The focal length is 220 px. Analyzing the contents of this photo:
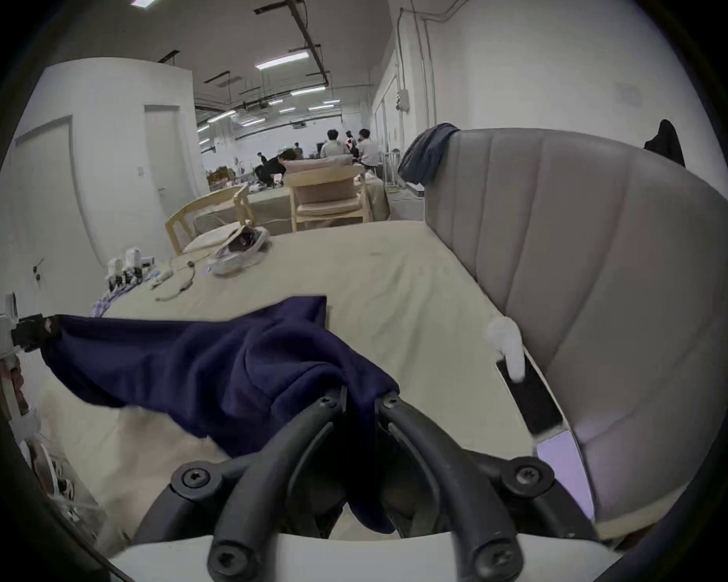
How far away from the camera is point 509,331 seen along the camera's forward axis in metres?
0.330

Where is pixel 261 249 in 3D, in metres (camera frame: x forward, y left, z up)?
(0.823, 0.414, 0.168)

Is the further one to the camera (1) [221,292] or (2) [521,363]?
(1) [221,292]

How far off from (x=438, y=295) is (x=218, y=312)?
55.9 cm

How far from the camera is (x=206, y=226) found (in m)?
1.820

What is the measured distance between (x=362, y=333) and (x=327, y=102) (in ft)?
23.536

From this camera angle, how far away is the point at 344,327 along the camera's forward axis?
0.434m

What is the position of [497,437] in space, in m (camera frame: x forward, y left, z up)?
(0.225, -0.184, -0.202)

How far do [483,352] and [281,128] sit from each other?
7307mm

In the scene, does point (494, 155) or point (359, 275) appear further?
point (359, 275)

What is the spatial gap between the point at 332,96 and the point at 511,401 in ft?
24.220

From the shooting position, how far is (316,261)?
68.3 centimetres

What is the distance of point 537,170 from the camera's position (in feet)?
0.776

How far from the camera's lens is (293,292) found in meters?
0.548

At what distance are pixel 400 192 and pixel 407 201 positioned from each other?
0.781 metres

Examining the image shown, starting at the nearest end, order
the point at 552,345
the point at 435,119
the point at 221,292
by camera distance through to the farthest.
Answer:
the point at 552,345 < the point at 221,292 < the point at 435,119

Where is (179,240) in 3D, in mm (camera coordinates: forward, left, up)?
(1099, 1206, 333)

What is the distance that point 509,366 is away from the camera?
0.965 feet

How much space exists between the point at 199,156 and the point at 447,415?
4409mm

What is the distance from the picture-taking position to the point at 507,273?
37.7cm

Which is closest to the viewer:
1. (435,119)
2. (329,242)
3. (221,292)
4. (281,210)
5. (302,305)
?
(302,305)

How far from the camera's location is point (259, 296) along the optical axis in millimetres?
548

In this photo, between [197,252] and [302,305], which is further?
[197,252]
